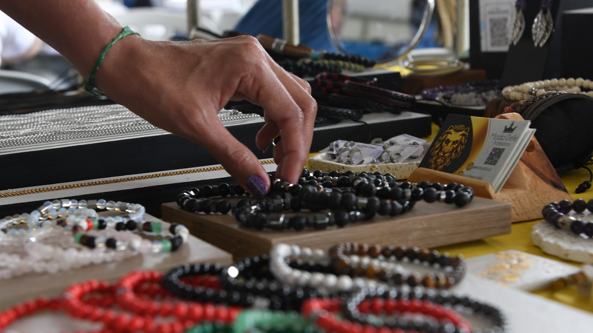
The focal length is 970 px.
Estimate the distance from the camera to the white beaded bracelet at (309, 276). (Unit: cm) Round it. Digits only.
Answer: 50
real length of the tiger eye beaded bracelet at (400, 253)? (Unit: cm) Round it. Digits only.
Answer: 7
